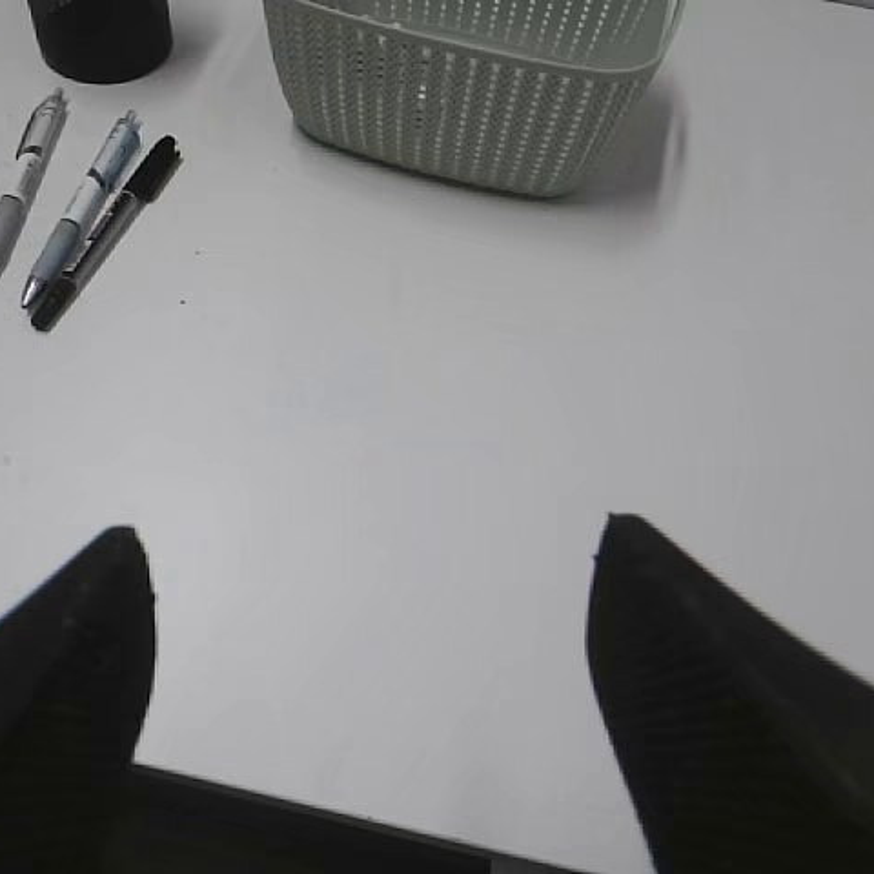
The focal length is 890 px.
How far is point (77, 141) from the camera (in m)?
0.493
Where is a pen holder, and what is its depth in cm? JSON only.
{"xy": [93, 40], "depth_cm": 50.1}
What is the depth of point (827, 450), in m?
0.406
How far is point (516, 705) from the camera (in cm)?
33.2
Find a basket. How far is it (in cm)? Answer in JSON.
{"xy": [505, 95], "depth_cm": 42.6}
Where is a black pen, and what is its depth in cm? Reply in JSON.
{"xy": [161, 162], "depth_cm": 47.8}
